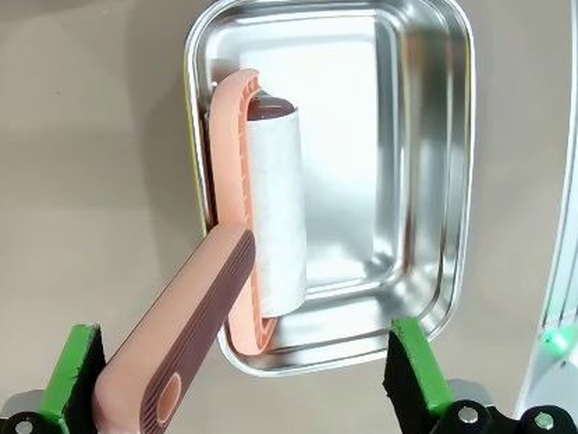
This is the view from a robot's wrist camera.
Query: Estimate depth: pixel (339, 15). (in millimetres) Digits only.
Result: 242
Query: Estimate depth: pixel (205, 82). (in millimetres) Digits only.
Result: 204
Query: Estimate depth: pixel (71, 124). (in millimetres) Digits only.
Result: 240
Query: Estimate depth: pixel (254, 303). (in millimetres) Digits only.
Result: 237
Query: Estimate depth: pixel (570, 47). (in millimetres) Digits only.
Result: 283
Query: Estimate depth: pixel (224, 102). (in millimetres) Digits only.
Result: 197
Query: Depth of pixel (227, 209) from the viewer? (in millimetres) Digits only.
Result: 210
